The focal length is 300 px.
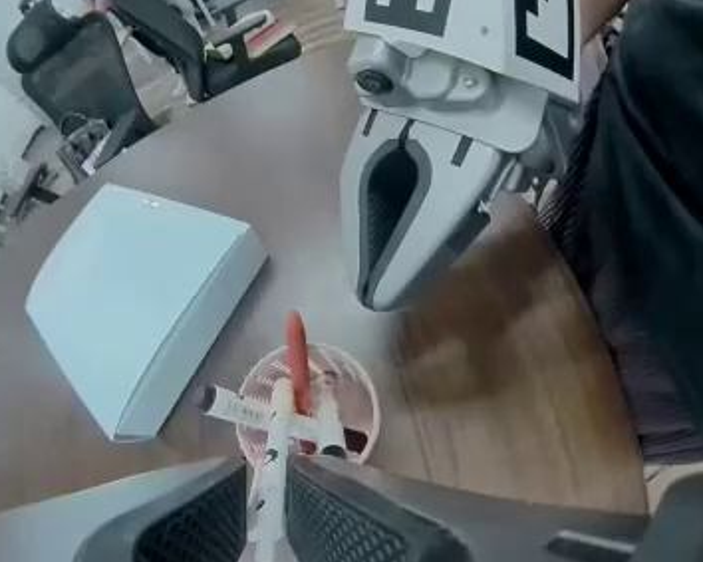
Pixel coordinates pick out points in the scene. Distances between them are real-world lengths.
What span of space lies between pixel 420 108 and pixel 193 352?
27.5cm

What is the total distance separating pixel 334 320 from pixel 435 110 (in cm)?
20.1

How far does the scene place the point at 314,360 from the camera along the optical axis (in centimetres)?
19.1

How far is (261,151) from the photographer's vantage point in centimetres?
41.3

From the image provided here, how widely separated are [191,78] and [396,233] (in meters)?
1.521

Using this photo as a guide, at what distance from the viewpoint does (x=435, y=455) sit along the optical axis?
22.9cm

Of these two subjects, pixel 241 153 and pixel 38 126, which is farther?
pixel 38 126

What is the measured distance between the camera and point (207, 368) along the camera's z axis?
28.1 centimetres

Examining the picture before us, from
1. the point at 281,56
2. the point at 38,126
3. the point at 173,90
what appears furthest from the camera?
the point at 38,126

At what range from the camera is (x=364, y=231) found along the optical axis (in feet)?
0.594

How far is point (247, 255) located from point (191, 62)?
136.3 centimetres

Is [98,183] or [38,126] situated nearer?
[98,183]

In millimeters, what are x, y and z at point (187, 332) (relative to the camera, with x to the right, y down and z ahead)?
(-151, 48, 248)

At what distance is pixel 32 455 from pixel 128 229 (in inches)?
15.41

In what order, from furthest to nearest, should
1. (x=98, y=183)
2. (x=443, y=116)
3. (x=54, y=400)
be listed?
(x=98, y=183), (x=54, y=400), (x=443, y=116)

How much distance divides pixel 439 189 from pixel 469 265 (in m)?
0.170

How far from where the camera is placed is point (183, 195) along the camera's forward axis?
40.3 cm

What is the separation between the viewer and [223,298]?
28.2 centimetres

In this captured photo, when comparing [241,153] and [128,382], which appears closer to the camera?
[128,382]

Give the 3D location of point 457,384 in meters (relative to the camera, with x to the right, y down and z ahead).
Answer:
(0.093, 0.085, 0.253)

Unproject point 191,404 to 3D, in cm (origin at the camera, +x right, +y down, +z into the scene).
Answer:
(-16.2, 13.0, 26.4)

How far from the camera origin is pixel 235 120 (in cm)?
46.4

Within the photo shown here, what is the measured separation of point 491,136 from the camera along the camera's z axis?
0.123m
